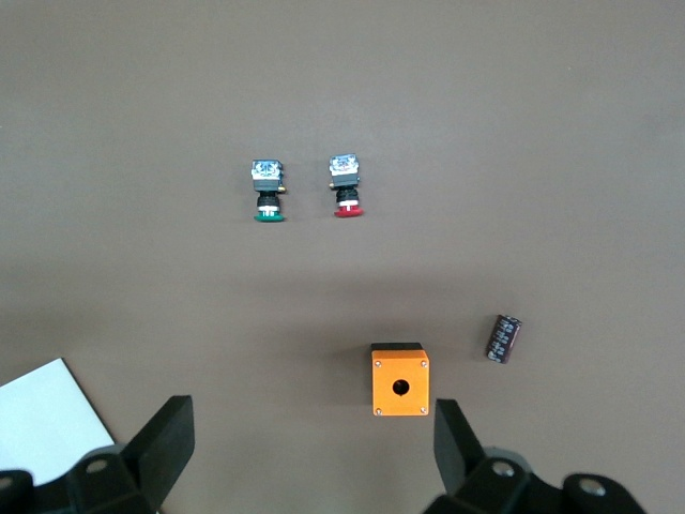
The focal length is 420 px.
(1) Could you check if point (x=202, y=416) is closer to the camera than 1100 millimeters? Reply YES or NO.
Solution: YES
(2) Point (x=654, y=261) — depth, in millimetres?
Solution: 564 millimeters
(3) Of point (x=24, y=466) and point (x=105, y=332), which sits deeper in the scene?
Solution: Point (x=105, y=332)
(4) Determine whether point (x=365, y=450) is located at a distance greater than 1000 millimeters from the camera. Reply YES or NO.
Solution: NO
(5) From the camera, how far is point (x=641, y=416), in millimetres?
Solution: 595 millimeters
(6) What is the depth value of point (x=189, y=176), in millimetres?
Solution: 563 millimeters
